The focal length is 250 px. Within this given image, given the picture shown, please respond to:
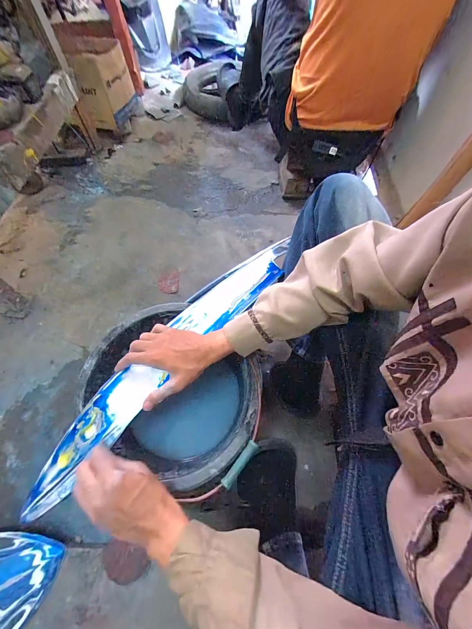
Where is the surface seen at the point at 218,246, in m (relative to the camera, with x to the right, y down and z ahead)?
(-0.064, -0.253, 0.939)

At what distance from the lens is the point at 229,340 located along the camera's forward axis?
401 millimetres

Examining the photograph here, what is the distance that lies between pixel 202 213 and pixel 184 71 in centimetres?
119.8

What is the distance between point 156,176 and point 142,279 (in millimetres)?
539

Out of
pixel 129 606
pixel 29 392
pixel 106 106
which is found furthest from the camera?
pixel 106 106

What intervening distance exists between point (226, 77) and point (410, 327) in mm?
1463

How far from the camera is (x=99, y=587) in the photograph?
0.496 metres

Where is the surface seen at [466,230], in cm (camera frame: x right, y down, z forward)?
(20.7, -7.6, 22.8)

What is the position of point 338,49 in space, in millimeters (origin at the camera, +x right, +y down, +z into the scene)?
(287, -741, 709)

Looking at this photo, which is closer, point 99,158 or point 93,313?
point 93,313

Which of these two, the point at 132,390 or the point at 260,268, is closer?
the point at 132,390

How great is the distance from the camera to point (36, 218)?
39.39 inches

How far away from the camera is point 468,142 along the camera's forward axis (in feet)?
1.910

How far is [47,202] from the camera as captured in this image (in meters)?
1.031

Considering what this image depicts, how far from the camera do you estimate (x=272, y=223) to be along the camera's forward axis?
100.1 centimetres

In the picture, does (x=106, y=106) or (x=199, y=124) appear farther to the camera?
(x=199, y=124)

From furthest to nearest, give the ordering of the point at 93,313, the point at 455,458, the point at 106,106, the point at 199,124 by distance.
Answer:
1. the point at 199,124
2. the point at 106,106
3. the point at 93,313
4. the point at 455,458

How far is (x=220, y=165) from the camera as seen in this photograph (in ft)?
3.761

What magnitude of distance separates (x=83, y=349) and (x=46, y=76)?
986mm

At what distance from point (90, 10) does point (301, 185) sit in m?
1.528

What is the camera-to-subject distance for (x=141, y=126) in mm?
1271

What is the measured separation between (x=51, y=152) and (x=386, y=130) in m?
1.398

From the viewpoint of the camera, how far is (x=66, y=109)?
102.8 cm
